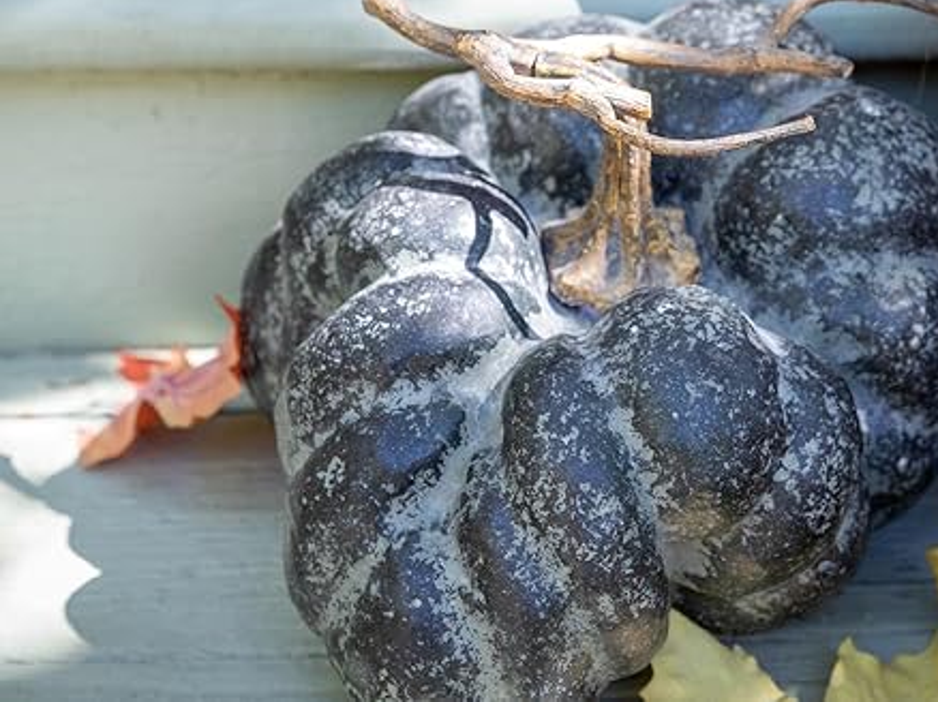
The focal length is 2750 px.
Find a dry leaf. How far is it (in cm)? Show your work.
Location: (168, 394)
Edge pixels: (80, 454), (238, 345)
Size in the image = √((238 - 80)² + (454 - 345)²) = 192 px
Actual size ≈ 5.7 cm
Depth = focal length × actual size / size in the image = 2750 × 5.7 / 192 = 81.6 cm
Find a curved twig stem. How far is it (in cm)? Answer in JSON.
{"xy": [626, 114], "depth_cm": 68.7}
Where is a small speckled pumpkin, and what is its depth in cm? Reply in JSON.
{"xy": [622, 411], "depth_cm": 67.1}
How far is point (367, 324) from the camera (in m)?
0.70
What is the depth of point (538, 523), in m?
0.67
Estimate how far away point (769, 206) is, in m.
0.73
